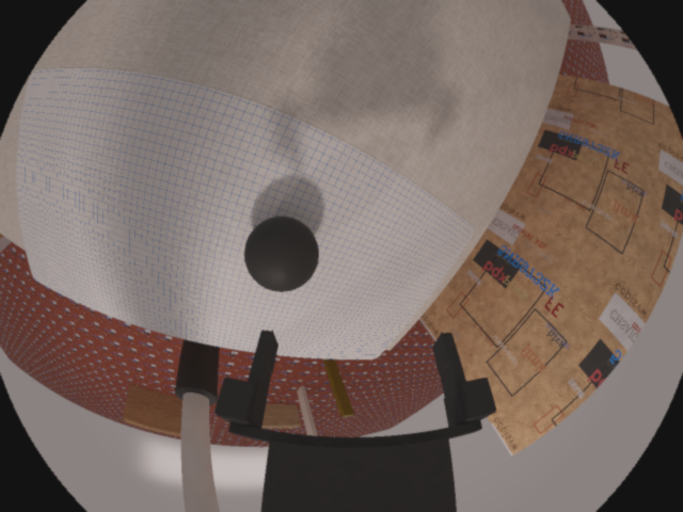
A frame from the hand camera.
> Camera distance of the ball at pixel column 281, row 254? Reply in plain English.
Somewhere near 6.3 inches.
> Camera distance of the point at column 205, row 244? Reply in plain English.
Somewhere near 7.8 inches.
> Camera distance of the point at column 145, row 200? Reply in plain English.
Somewhere near 6.0 inches.
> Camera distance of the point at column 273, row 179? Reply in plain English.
Somewhere near 7.4 inches.
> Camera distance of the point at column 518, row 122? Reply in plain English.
Somewhere near 8.7 inches.
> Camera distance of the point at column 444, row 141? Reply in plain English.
Somewhere near 8.4 inches.
